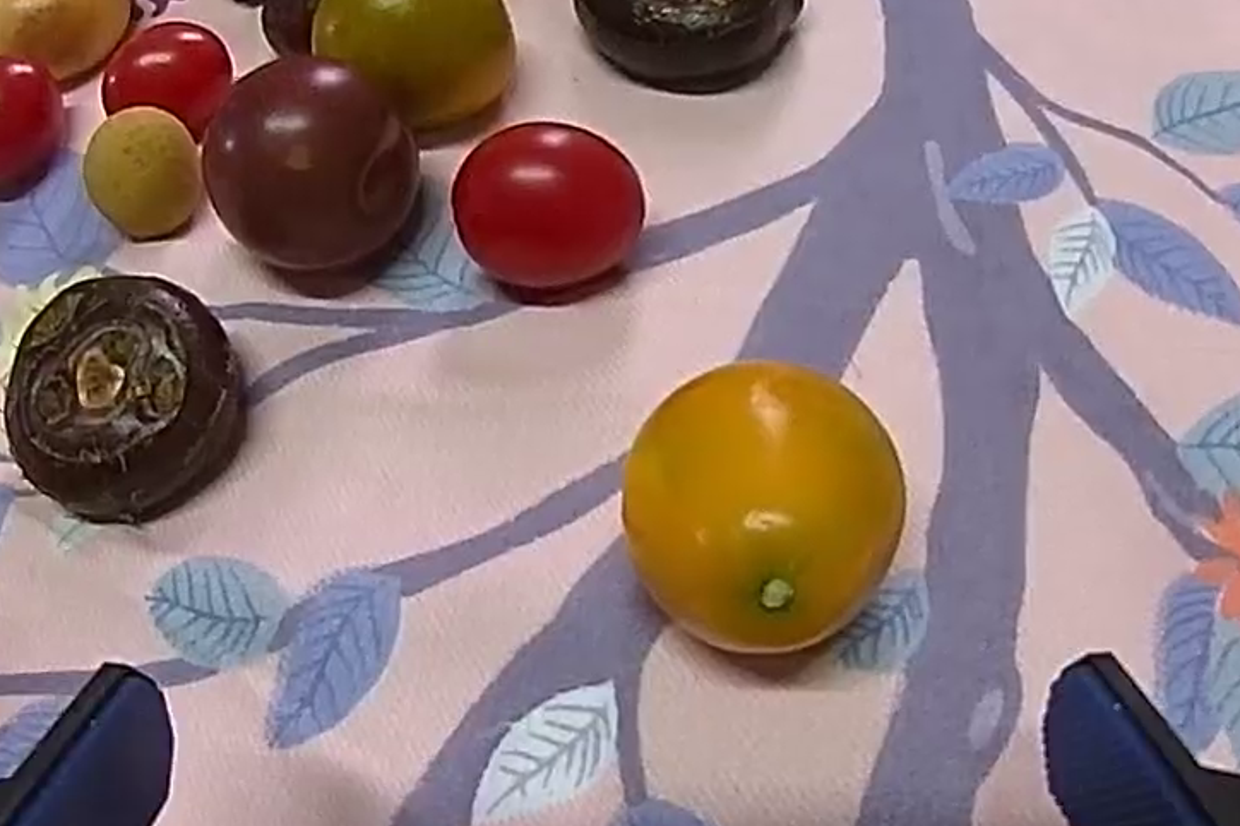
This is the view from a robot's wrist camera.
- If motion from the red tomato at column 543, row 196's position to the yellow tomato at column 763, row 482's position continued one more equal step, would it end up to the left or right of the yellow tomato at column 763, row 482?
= right
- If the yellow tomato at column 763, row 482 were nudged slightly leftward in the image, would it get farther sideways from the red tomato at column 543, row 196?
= no
